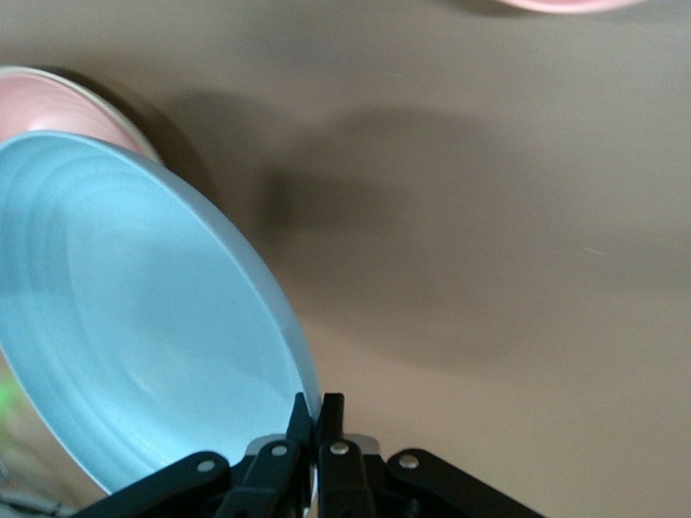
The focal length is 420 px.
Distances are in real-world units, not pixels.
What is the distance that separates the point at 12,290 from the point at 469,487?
0.239 meters

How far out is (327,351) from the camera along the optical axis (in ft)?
1.258

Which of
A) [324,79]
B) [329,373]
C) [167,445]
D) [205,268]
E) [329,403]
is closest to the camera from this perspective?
[329,403]

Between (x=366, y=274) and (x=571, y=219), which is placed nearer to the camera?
(x=571, y=219)

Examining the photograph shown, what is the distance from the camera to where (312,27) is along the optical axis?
249 mm

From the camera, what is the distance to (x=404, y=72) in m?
0.248

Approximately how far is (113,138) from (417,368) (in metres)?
0.303

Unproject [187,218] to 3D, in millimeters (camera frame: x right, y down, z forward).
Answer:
(-65, -17, 168)

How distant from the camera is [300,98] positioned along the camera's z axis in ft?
0.894

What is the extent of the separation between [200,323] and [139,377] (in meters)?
0.067

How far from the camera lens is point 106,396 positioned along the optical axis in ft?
0.763

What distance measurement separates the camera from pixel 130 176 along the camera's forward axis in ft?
0.558

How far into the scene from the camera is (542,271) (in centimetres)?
28.7

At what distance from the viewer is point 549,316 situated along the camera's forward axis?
30.3 cm

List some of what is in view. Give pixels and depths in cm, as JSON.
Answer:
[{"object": "pink plate", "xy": [64, 103], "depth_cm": 30.3}, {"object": "blue plate", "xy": [140, 323], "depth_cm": 20.6}]

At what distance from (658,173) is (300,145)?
0.219 metres

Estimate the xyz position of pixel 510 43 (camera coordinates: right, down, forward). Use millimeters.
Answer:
(89, -119, 226)

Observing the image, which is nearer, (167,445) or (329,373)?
(167,445)
